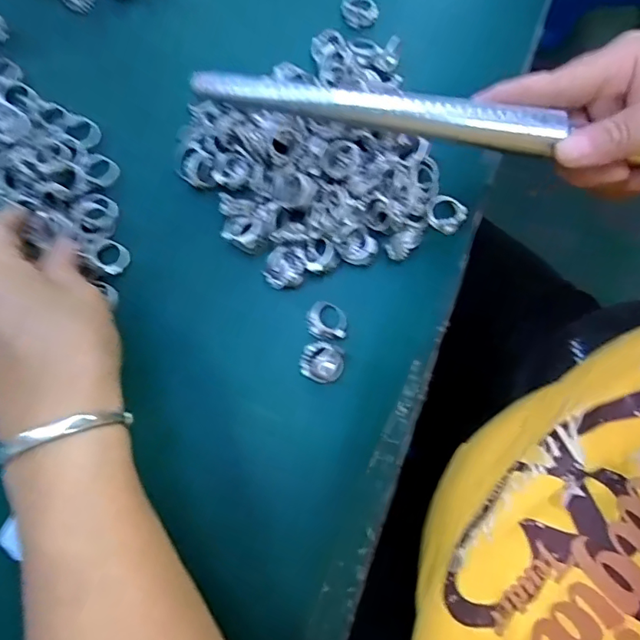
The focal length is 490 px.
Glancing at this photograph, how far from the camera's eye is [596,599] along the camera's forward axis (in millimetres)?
174

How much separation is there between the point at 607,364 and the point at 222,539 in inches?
8.88

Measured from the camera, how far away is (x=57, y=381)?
20.4cm

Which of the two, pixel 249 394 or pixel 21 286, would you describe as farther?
pixel 249 394

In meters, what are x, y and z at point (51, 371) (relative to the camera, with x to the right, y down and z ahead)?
(-0.111, 0.021, 0.204)

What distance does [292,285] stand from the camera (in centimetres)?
30.3

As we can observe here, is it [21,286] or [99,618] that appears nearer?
[99,618]

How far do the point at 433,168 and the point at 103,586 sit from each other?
0.284 metres

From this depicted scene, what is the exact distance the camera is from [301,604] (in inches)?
10.67

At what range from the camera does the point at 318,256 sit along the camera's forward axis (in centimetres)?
30.2

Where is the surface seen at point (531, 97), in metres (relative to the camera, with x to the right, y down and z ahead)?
(0.106, -0.112, 0.249)

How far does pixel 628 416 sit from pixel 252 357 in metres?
0.200

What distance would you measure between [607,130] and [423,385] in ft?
0.532

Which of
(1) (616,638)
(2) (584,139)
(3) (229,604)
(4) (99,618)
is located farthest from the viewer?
(3) (229,604)

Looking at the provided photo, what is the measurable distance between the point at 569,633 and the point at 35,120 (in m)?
0.376

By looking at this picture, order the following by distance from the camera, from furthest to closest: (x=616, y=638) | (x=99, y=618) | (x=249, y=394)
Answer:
(x=249, y=394)
(x=99, y=618)
(x=616, y=638)

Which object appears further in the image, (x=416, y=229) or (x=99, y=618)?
(x=416, y=229)

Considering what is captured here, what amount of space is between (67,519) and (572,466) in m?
0.212

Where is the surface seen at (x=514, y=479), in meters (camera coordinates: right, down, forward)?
(0.093, 0.076, 0.235)

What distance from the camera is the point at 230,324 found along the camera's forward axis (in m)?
0.310

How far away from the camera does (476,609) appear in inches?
7.74

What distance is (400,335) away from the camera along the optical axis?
12.00 inches

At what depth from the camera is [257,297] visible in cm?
30.8
